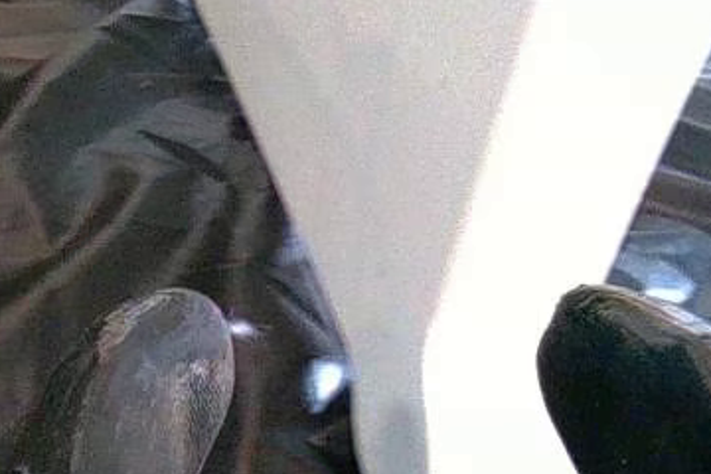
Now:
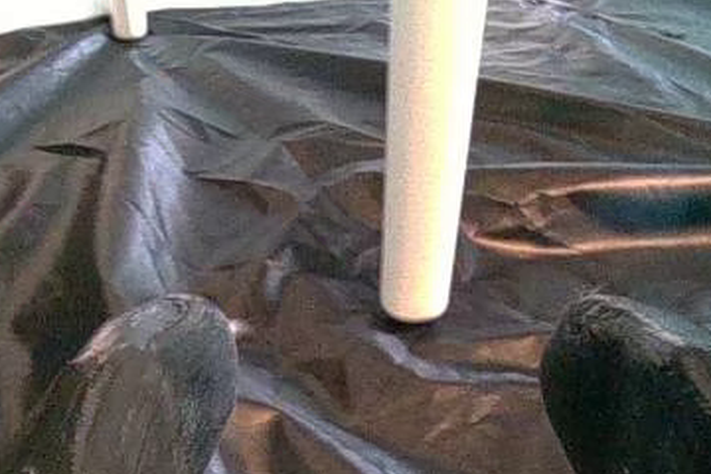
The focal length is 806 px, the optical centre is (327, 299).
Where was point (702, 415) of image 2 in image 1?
on the gripper
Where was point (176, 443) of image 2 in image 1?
on the gripper
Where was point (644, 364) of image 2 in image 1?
on the gripper
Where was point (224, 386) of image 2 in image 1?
on the gripper
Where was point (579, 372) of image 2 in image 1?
on the gripper
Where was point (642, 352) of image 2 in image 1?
on the gripper
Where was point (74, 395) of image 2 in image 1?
on the gripper
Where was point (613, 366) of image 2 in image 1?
on the gripper
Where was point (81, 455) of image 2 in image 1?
on the gripper
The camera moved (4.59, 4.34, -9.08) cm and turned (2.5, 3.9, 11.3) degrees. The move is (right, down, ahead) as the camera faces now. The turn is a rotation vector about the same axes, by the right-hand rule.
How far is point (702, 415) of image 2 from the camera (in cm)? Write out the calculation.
Match in image 1: it moves with the camera, so can't triangulate
Depth ≈ 6.8 cm
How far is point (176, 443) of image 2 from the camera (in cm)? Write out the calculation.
Match in image 1: it moves with the camera, so can't triangulate
Depth ≈ 8.2 cm
